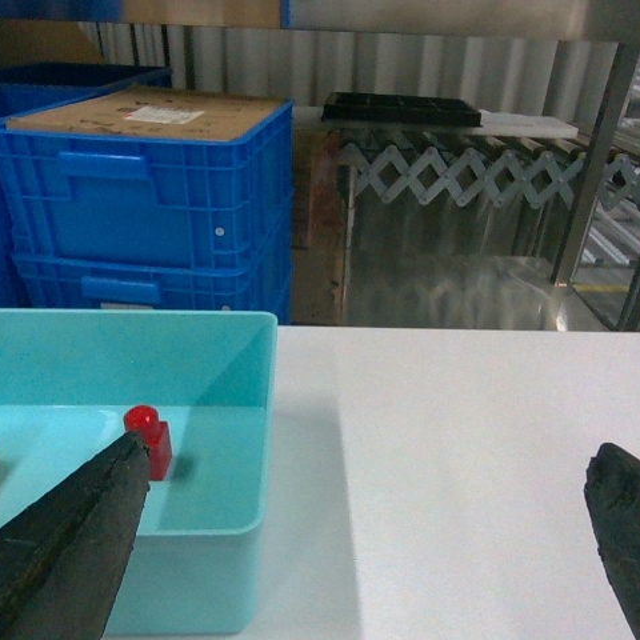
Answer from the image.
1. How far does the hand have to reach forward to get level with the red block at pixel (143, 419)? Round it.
Approx. 10 inches
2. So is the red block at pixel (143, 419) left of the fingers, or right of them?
Left
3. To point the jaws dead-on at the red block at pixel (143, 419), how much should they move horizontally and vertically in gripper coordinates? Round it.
Left by 6 inches, down by 7 inches
